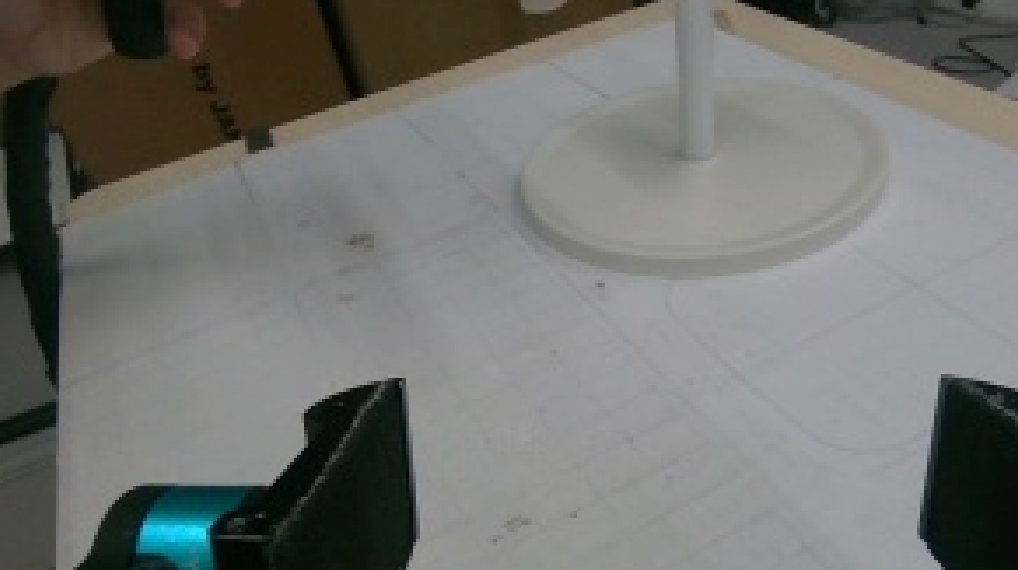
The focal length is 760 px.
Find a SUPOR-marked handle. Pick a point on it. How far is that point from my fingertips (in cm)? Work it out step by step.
Where the fingertips would meet: at (650, 456), depth ≈ 11.2 cm
SUPOR-marked handle: at (145, 12), depth ≈ 28.7 cm
Forward = object depth - fingertip depth = 28.7 - 11.2 = 17.5 cm
Right of the fingertips ≈ -17.8 cm
Down from the fingertips ≈ -15.6 cm
Total distance = √(forward² + right² + down²) = √(17.5² + (-17.8)² + (-15.6)²) = 29.4 cm
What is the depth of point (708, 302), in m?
0.355
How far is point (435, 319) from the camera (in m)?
0.378
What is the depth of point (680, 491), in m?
0.276
